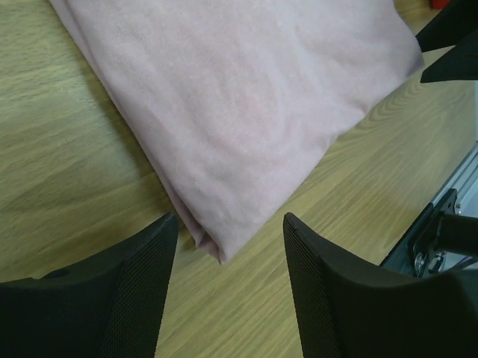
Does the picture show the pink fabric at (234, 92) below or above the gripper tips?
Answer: Above.
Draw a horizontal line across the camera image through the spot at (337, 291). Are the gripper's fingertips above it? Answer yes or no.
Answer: Yes.
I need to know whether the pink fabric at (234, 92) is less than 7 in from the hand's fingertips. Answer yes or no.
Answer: Yes.
